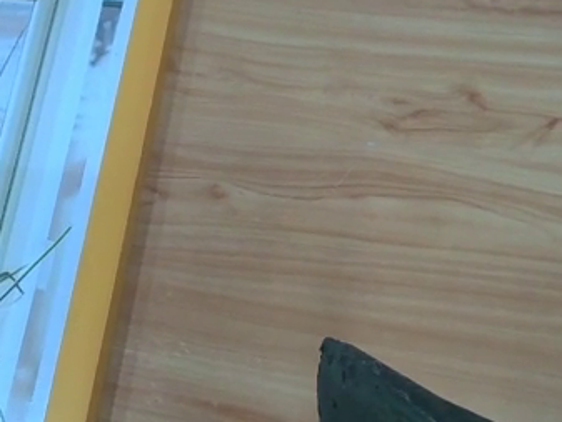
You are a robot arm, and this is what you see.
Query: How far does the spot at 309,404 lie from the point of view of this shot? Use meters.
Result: 0.346 meters.
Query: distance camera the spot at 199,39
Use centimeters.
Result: 41.7 centimeters.
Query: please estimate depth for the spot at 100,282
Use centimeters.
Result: 34.9 centimeters.
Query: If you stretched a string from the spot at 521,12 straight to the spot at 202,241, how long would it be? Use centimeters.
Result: 20.9 centimeters.
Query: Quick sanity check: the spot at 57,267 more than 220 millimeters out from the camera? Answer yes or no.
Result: Yes.
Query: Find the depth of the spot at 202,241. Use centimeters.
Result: 37.4 centimeters.
